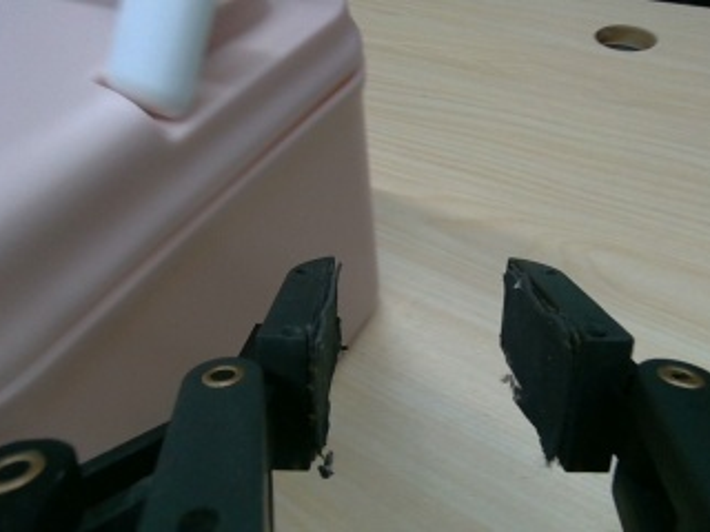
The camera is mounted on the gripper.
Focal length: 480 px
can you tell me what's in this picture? a black two-fingered gripper is open over a light wooden tabletop, next to a pale pink box-like object with a light blue piece on top, and there's a round hole in the table further back.
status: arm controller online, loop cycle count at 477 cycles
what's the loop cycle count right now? the loop cycle count is 477 cycles.
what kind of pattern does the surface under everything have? it has a pale wood grain with fine streaks running across it.
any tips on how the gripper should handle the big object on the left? open the jaws wide and grip it gently by an edge or raised part, since the body looks too bulky to grab whole.
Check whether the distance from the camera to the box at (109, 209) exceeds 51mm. yes
